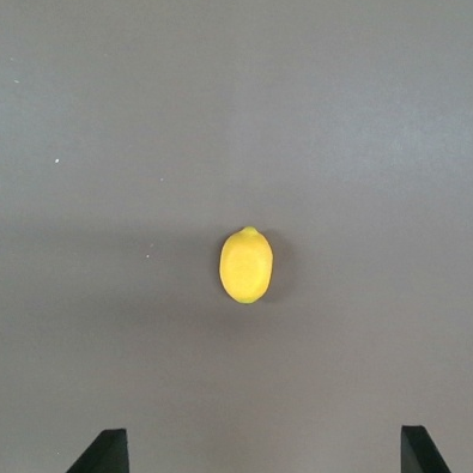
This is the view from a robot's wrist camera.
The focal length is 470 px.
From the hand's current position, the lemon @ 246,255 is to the left.
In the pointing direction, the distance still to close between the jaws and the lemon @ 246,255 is 0.374 m.
